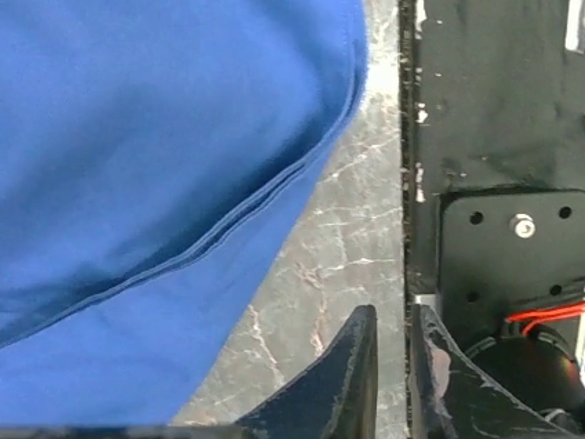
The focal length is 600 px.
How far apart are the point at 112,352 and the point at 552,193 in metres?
0.210

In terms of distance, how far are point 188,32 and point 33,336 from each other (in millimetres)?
151

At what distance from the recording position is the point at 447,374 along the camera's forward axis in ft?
0.302

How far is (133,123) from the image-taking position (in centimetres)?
24.7

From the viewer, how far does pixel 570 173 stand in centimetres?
24.7

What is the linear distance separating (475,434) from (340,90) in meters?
0.186

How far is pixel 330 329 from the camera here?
0.289m

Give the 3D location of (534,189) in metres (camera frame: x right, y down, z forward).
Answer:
(0.106, -0.013, 0.249)

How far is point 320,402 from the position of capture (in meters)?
0.085

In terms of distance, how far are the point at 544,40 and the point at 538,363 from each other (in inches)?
5.36

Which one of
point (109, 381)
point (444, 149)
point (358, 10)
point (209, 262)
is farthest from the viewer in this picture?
point (109, 381)

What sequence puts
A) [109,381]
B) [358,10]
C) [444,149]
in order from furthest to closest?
1. [109,381]
2. [444,149]
3. [358,10]

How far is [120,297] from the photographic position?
27.4 centimetres

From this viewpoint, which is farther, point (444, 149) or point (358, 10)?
point (444, 149)

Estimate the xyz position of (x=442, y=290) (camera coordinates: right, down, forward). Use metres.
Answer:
(0.070, 0.033, 0.269)

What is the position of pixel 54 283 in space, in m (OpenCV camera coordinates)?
(-0.100, 0.028, 0.277)

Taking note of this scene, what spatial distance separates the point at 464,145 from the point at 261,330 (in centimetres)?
12.9

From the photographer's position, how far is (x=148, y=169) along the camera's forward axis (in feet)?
0.839

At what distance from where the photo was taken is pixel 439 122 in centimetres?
24.3

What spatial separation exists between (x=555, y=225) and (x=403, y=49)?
10.3 centimetres

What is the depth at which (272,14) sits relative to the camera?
22.8 cm

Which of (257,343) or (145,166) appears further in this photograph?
(257,343)

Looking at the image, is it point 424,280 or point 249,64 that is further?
point 424,280
